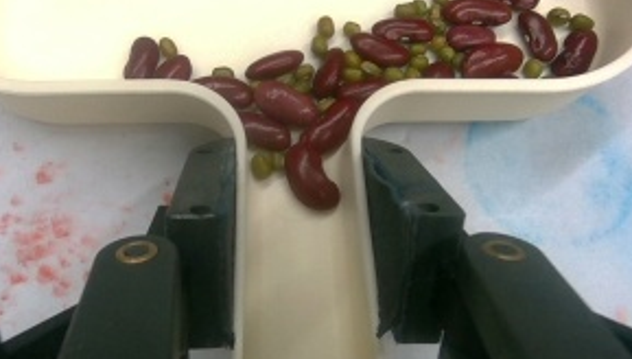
**Range to the spot at pixel (291,331)?**
10cm.

**Who is nearer to the camera, the spot at pixel (401,219) or the spot at pixel (536,31)?**
The spot at pixel (401,219).

**Could you tell me how far apart the spot at pixel (536,31) and the spot at pixel (237,25) really are?**
7cm.

**Camera-to-spot at pixel (66,5) range?**
12cm.

